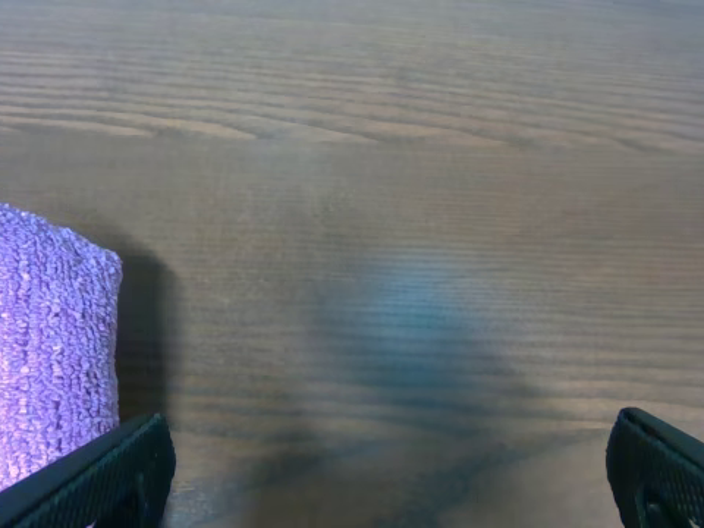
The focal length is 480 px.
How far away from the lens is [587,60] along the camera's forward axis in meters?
0.368

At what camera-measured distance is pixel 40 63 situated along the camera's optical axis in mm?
329

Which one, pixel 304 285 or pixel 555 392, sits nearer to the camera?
pixel 555 392

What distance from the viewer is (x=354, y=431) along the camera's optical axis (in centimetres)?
19.5

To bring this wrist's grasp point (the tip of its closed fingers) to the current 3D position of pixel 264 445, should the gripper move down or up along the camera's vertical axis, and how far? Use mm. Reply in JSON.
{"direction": "down", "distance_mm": 38}

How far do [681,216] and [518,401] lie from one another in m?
0.169

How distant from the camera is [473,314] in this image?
22.9cm

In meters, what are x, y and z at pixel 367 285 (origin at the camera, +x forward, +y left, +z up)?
(0.237, -0.008, -0.011)

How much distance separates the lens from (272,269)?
240mm

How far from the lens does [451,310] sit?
23.0cm

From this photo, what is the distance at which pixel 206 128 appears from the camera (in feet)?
0.979

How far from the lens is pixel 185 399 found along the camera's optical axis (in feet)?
0.658

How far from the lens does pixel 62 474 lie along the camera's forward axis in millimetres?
72

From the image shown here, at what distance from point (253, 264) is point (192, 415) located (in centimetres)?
7.7

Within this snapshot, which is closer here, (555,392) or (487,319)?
(555,392)

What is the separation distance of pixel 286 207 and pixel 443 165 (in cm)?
10.0

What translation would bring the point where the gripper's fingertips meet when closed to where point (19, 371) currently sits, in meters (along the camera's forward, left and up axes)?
(0.045, 0.100, 0.003)

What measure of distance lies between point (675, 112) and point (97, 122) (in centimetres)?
39.5

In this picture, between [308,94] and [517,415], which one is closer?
[517,415]

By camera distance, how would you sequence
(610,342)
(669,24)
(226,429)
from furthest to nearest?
(669,24)
(610,342)
(226,429)

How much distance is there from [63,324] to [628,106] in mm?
370

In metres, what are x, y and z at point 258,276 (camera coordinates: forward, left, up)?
(0.237, 0.045, -0.006)

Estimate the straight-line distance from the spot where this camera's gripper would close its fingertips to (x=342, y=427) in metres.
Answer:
0.107

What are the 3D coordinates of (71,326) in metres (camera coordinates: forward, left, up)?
(0.153, 0.087, -0.019)

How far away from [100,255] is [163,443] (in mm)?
101

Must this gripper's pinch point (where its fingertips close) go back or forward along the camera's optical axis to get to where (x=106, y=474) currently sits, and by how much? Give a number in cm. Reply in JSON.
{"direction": "back", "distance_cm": 1.7}

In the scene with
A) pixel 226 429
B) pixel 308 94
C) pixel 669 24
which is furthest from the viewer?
pixel 669 24
